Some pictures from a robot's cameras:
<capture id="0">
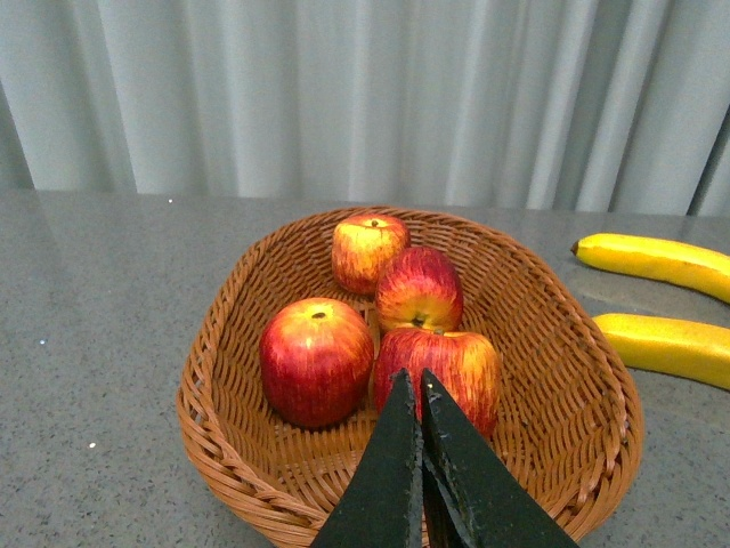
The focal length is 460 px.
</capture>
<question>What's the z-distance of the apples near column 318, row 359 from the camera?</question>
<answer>24.5 cm</answer>
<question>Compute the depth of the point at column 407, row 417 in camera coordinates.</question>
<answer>8.1 cm</answer>
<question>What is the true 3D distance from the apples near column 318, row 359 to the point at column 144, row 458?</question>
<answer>12.2 cm</answer>
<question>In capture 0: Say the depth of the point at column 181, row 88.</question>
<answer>62.2 cm</answer>
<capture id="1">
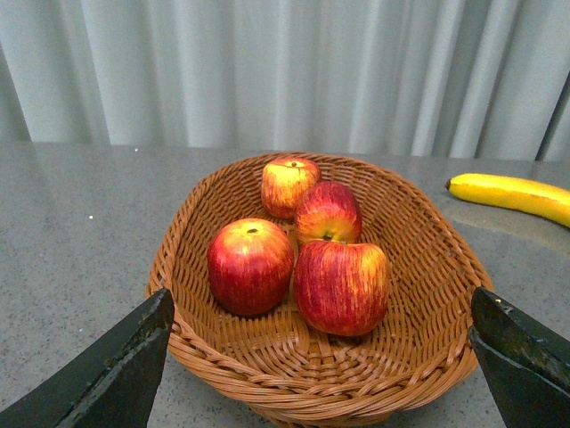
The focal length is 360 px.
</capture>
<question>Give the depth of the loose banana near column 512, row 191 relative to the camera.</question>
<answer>46.9 cm</answer>
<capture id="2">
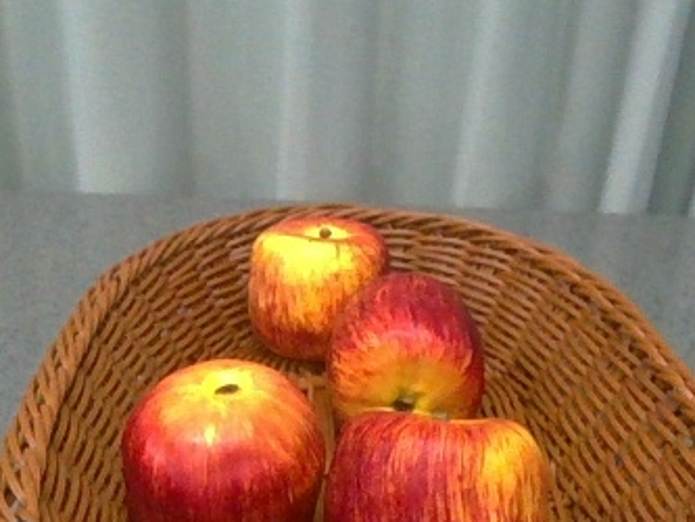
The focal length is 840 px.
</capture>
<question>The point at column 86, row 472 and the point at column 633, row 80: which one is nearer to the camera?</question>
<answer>the point at column 86, row 472</answer>
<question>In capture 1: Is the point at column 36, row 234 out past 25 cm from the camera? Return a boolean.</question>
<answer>true</answer>
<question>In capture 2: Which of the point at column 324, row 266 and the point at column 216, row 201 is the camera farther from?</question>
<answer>the point at column 216, row 201</answer>
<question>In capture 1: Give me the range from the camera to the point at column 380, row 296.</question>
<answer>23.8 cm</answer>
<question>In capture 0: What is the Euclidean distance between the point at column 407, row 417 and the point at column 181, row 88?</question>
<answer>66.6 cm</answer>
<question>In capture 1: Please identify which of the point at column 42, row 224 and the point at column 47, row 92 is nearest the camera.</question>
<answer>the point at column 42, row 224</answer>
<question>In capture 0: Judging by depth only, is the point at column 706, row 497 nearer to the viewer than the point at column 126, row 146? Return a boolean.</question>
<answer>true</answer>
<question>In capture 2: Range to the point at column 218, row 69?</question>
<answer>67.1 cm</answer>
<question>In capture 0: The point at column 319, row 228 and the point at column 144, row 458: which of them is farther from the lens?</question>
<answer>the point at column 319, row 228</answer>
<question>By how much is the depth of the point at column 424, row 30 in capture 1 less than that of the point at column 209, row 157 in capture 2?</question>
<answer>11.9 cm</answer>
